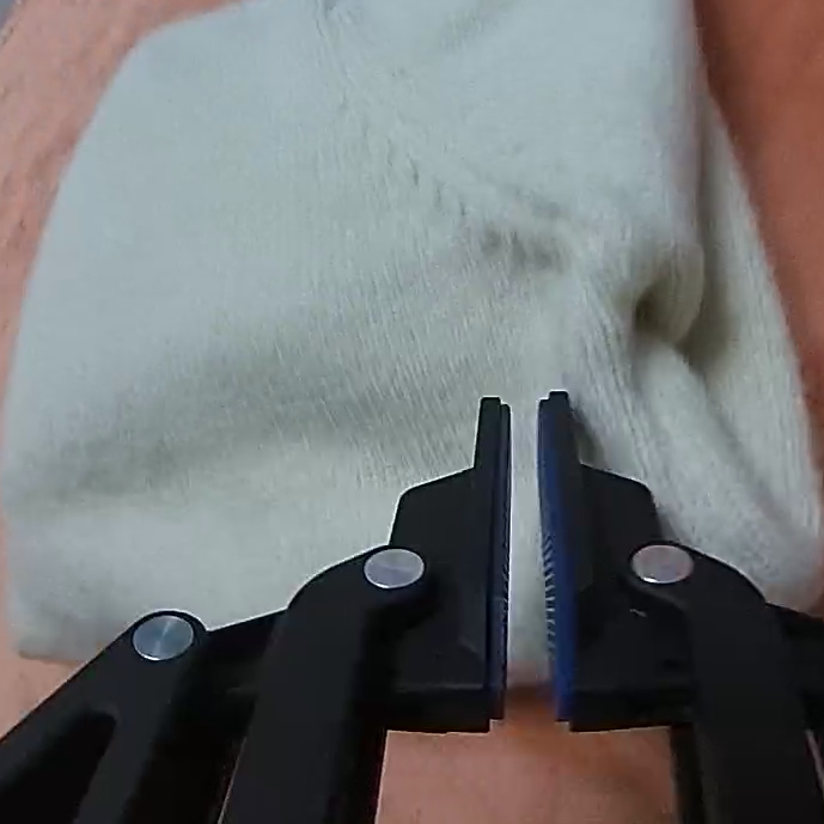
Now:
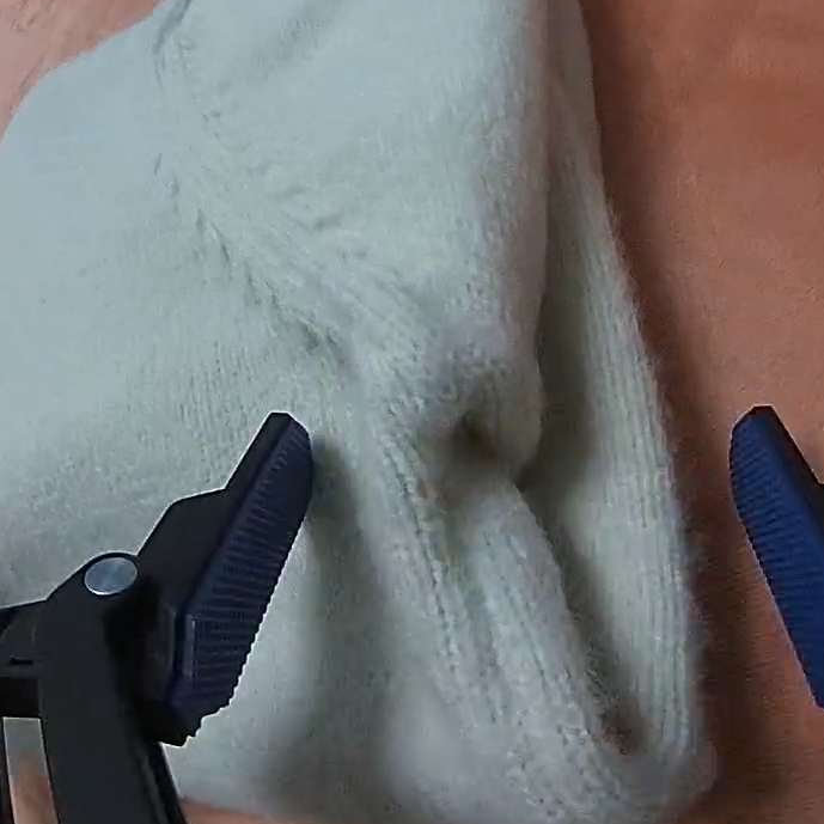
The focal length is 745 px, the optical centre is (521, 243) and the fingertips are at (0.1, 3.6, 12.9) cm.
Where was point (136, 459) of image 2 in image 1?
[326, 355]
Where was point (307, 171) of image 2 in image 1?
[508, 117]
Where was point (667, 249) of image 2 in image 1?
[769, 202]
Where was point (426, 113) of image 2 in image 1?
[614, 80]
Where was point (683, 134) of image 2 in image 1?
[779, 119]
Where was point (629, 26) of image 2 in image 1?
[733, 38]
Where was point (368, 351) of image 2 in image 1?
[582, 235]
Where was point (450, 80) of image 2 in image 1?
[633, 60]
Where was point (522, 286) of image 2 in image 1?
[697, 191]
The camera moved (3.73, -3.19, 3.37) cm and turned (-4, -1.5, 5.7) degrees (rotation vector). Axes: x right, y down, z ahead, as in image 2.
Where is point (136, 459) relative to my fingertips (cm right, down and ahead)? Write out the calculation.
In image 1: (326, 355)
Lens distortion: too large to triangulate
Depth by eye: about 13.7 cm
Right of the camera: about -8.1 cm
Down from the camera: about 4.6 cm
From the fingertips = (right, down, depth) - fingertips = (-8.1, 4.6, 13.7) - (0.1, 3.6, 12.9) = (-8.2, 1.0, 0.8) cm
If I closed now, would that point be between the fingertips? no
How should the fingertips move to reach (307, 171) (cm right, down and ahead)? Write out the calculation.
In image 1: (508, 117)
Lens distortion: small
Corrected for the turn = (508, 117) rotated by (4, 1.5, -5.7) degrees = (512, 64)
Disparity in x = 512 - 307 = 205 px
Pixels from centre = 512 - 521 = -9 px
Depth = (focal length * move right - pixels from centre * move ahead) / disparity = (745 * 3.73 - (-9) * 3.37) / 205 = (2778.85 - (-30.33)) / 205 = 2809.18 / 205 = 13.7 cm
Right of the camera: about -4.1 cm
Down from the camera: about -1.4 cm
From the fingertips = (right, down, depth) - fingertips = (-4.1, -1.4, 13.7) - (0.1, 3.6, 12.9) = (-4.2, -5.0, 0.8) cm
If I closed now, would that point be between the fingertips? no
